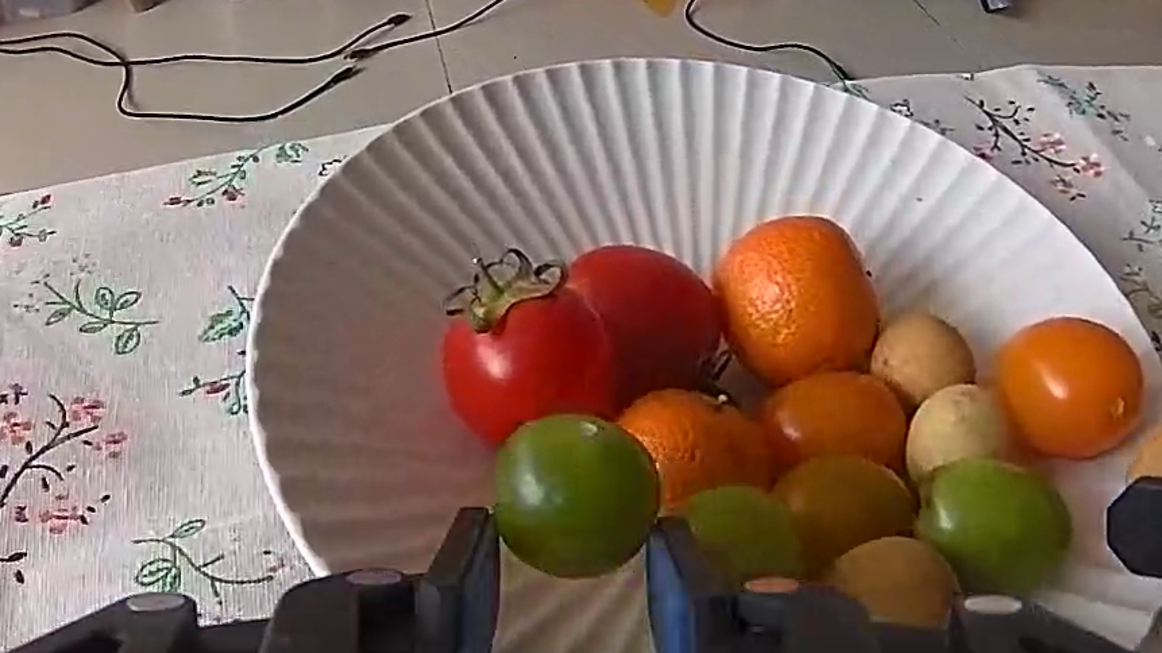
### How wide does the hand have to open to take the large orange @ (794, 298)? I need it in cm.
4 cm

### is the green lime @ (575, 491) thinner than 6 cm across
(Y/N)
Y

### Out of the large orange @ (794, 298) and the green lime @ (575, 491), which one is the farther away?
the large orange

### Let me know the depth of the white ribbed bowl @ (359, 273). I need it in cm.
22 cm

